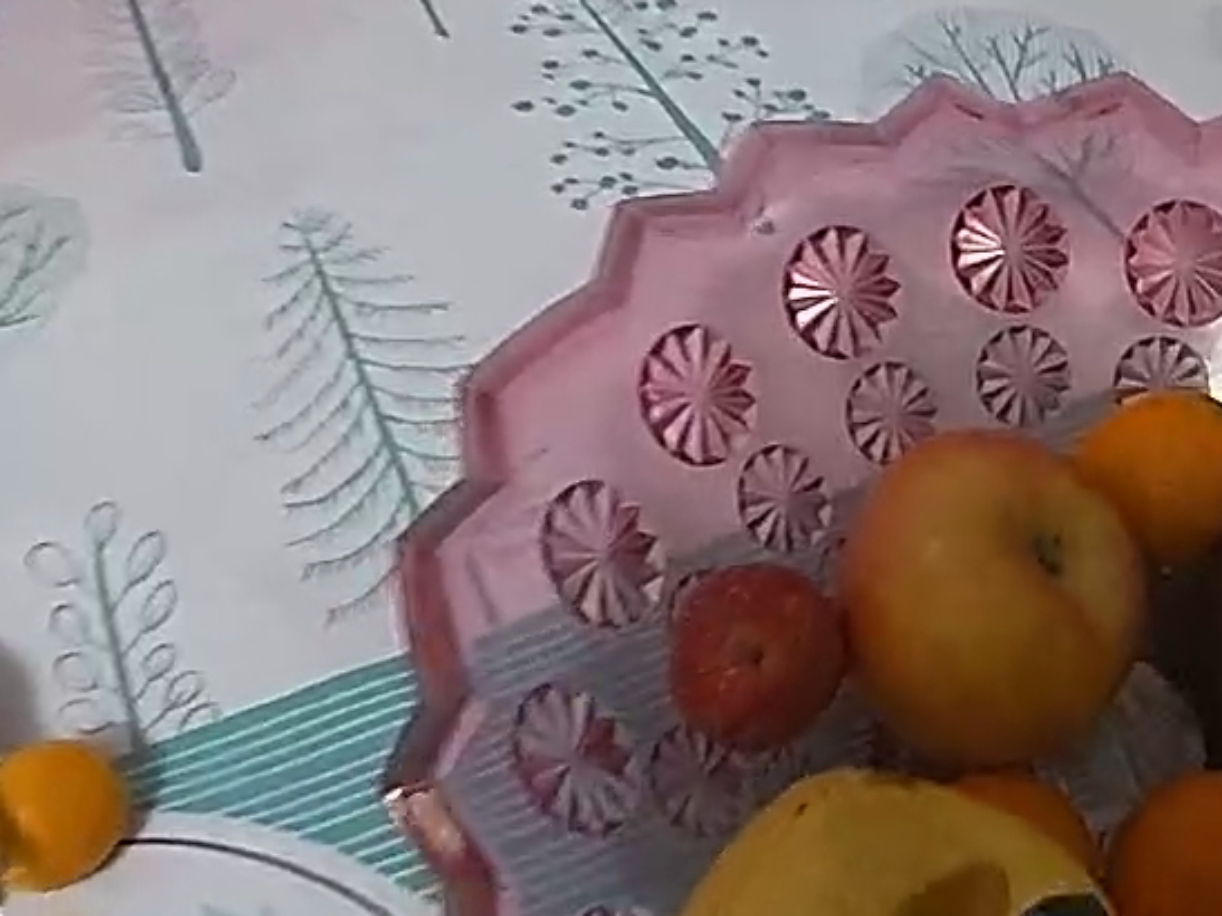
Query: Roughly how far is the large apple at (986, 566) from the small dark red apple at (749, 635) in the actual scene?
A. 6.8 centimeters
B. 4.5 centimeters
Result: B. 4.5 centimeters
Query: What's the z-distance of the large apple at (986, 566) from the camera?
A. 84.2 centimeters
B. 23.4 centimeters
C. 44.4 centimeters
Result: B. 23.4 centimeters
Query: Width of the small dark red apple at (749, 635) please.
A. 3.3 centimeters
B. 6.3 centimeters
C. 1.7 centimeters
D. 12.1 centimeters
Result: A. 3.3 centimeters
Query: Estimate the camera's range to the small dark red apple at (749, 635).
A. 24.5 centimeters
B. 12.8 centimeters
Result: A. 24.5 centimeters
